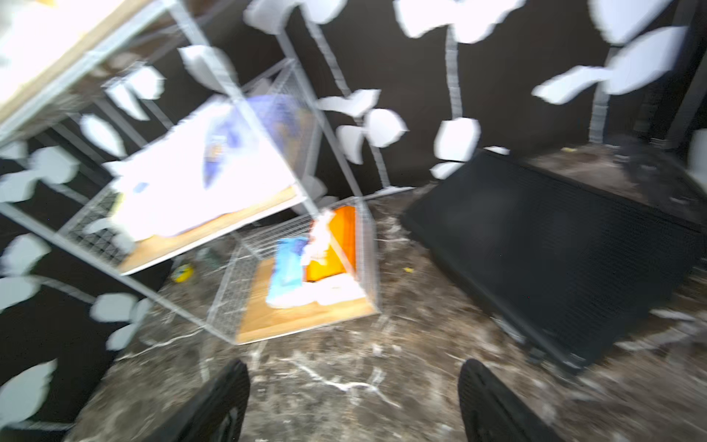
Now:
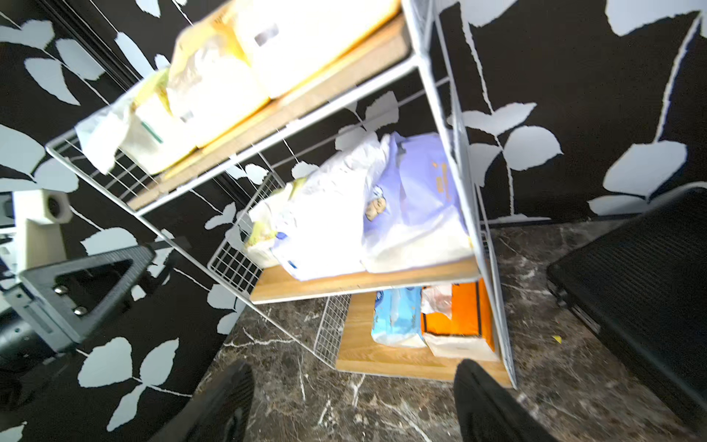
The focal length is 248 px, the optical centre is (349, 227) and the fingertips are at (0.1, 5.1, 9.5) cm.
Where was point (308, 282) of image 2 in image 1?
[176, 236]
